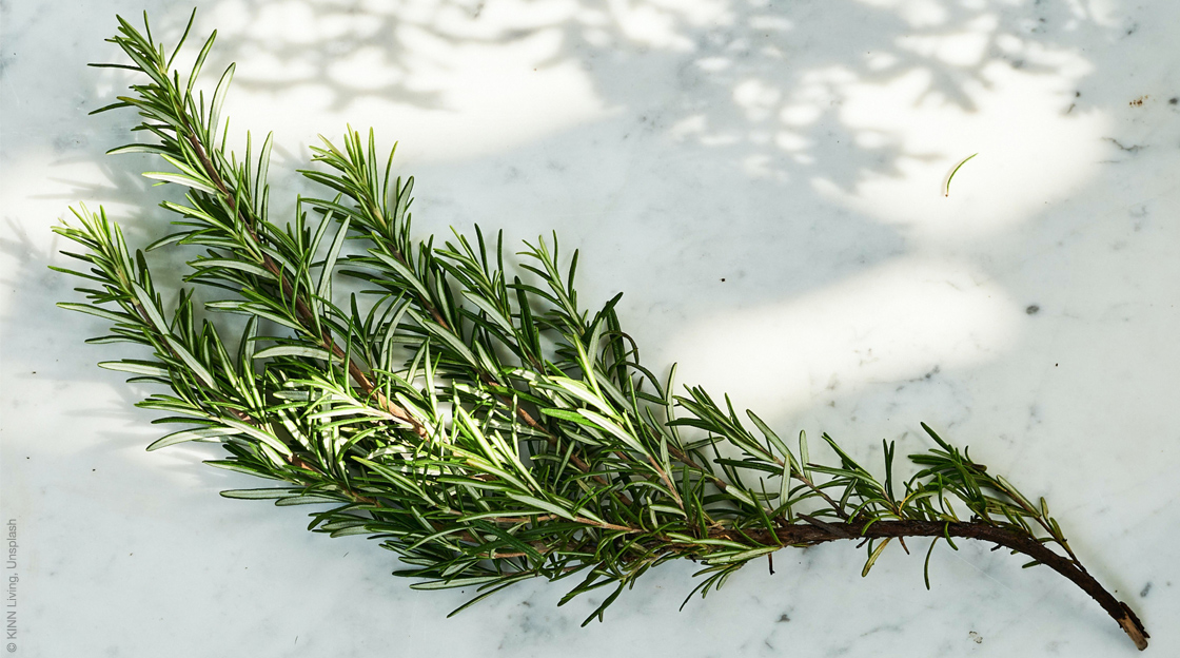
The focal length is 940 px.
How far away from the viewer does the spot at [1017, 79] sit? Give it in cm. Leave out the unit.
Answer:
22.9
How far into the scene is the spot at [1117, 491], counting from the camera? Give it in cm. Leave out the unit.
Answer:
22.7
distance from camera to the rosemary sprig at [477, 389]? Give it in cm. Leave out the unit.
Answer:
21.0
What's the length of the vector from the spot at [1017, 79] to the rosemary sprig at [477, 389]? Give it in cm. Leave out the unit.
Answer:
15.0
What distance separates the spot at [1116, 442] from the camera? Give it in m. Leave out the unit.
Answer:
0.227
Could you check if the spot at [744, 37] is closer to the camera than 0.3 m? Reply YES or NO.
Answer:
YES
